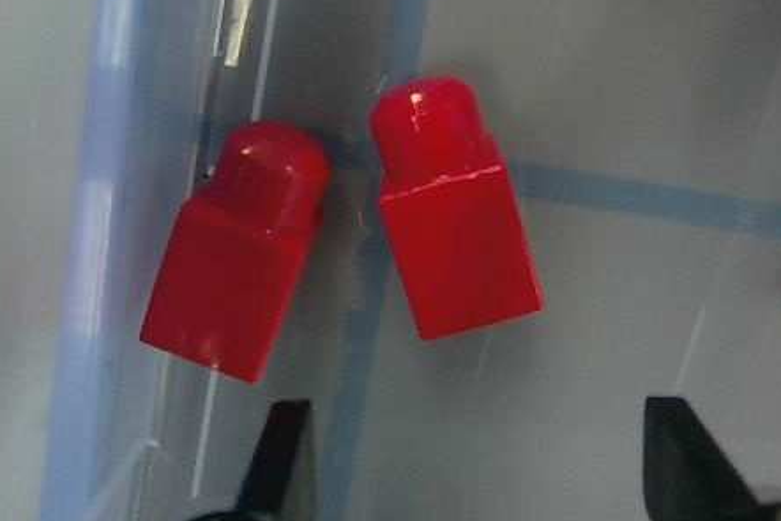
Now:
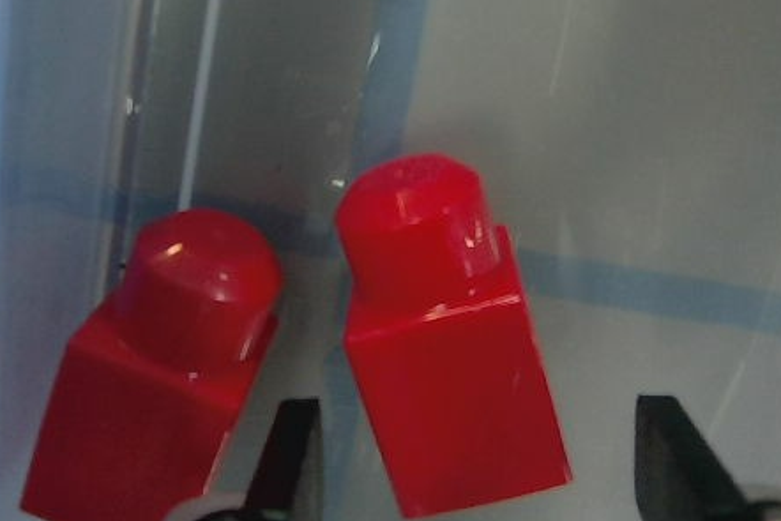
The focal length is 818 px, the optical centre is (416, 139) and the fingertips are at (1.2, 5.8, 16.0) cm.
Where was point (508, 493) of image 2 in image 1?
[495, 318]
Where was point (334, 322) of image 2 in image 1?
[365, 218]
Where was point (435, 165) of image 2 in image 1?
[439, 79]
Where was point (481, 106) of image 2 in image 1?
[475, 50]
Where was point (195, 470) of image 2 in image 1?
[270, 305]
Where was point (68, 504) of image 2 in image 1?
[175, 334]
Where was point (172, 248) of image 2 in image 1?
[253, 143]
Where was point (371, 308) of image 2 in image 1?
[396, 179]
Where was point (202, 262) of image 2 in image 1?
[276, 151]
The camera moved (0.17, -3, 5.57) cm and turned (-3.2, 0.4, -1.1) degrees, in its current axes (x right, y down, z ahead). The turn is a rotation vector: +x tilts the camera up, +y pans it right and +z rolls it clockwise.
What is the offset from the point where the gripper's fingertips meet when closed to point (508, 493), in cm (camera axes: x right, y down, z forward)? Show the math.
Same point in image 1: (495, 318)
Lens distortion: small
Corrected for the turn = (495, 318) rotated by (3.2, -0.4, 1.1) degrees = (485, 272)
Shift in y = 272 − 493 = -221 px
Pixels from centre = 272 − 139 = 133 px
Depth = (focal length × move down − pixels from centre × move ahead) ÷ shift = (818 × (-3) − 133 × 5.57) ÷ (-221) = (-2454 − 740.81) ÷ (-221) = -3194.81 ÷ (-221) = 14.5 cm
Right of the camera = (x − centre x) × depth ÷ focal length = (508 − 416) × 14.5 ÷ 818 = 1.6 cm
Down from the camera = (y − centre y) × depth ÷ focal length = (493 − 139) × 14.5 ÷ 818 = 6.3 cm
Offset = (right, down, depth) − fingertips = (1.6, 6.3, 14.5) − (1.2, 5.8, 16.0) = (0.4, 0.5, -1.5) cm
Between the fingers? yes
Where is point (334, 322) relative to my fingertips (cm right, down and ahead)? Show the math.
Same point in image 1: (365, 218)
Lens distortion: small
Corrected for the turn = (365, 218) rotated by (3.2, -0.4, 1.1) degrees = (358, 171)
Shift in y = 171 − 322 = -151 px
Pixels from centre = 171 − 139 = 32 px
Depth = (focal length × move down − pixels from centre × move ahead) ÷ shift = (818 × (-3) − 32 × 5.57) ÷ (-151) = (-2454 − 178.24) ÷ (-151) = -2632.24 ÷ (-151) = 17.4 cm
Right of the camera = (x − centre x) × depth ÷ focal length = (334 − 416) × 17.4 ÷ 818 = -1.7 cm
Down from the camera = (y − centre y) × depth ÷ focal length = (322 − 139) × 17.4 ÷ 818 = 3.9 cm
Offset = (right, down, depth) − fingertips = (-1.7, 3.9, 17.4) − (1.2, 5.8, 16.0) = (-2.9, -1.9, 1.4) cm
Between the fingers? no
